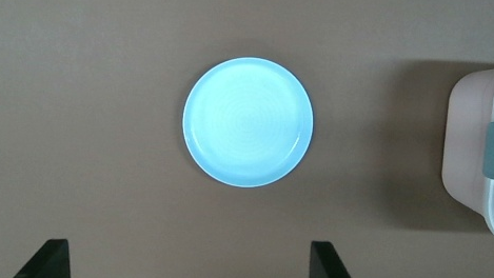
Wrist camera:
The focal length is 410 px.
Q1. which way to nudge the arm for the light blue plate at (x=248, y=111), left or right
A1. right

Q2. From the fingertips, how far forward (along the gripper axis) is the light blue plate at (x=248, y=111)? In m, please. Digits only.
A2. 0.435

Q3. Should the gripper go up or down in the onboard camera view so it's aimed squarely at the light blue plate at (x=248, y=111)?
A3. up

